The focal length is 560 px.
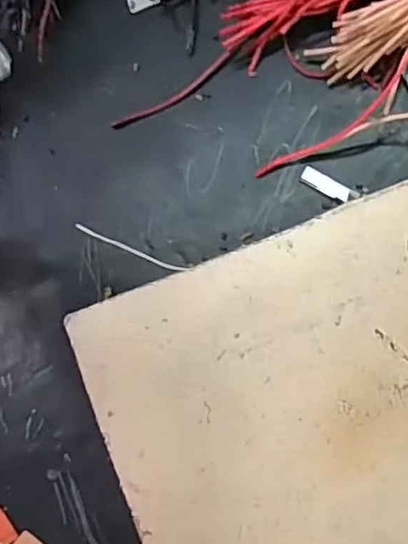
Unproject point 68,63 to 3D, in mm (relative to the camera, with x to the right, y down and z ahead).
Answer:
(-90, -142, 445)

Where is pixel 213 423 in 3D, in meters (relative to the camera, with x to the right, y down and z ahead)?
(0.007, 0.101, 0.363)

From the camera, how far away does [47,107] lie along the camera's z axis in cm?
44.8

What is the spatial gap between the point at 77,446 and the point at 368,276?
0.24 metres

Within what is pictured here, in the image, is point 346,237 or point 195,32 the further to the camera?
point 195,32

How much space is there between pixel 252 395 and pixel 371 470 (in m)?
0.09

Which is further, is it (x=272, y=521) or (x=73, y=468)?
(x=73, y=468)

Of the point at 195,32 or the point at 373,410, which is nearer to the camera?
the point at 373,410

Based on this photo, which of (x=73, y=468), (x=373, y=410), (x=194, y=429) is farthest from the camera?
(x=73, y=468)

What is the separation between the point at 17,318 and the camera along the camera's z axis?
44.0cm

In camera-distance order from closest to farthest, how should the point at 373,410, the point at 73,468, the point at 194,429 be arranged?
the point at 373,410 < the point at 194,429 < the point at 73,468

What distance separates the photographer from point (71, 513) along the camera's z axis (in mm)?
411

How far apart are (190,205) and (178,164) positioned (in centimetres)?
3.0

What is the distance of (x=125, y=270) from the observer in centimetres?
42.0

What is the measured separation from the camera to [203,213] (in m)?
0.41

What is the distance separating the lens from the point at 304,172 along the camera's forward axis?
0.39 m

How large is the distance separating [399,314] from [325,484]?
0.12 m

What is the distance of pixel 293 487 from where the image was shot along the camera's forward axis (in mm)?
341

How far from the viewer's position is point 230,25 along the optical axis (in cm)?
39.7

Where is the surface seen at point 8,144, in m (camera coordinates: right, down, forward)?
(-0.135, -0.086, 0.450)

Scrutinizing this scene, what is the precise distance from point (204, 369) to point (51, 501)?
0.16 m

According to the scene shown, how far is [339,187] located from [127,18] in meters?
0.19

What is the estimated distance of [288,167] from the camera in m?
0.39
